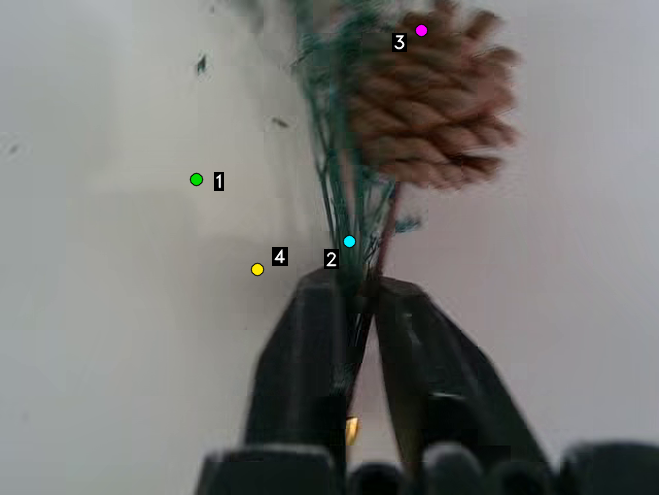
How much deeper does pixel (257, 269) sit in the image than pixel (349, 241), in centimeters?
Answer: 2.4 cm.
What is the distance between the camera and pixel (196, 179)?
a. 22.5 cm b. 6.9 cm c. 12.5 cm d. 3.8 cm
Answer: c.
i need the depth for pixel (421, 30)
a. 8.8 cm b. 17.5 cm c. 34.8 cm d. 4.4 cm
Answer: a.
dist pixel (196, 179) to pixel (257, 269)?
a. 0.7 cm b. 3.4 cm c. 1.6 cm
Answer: b.
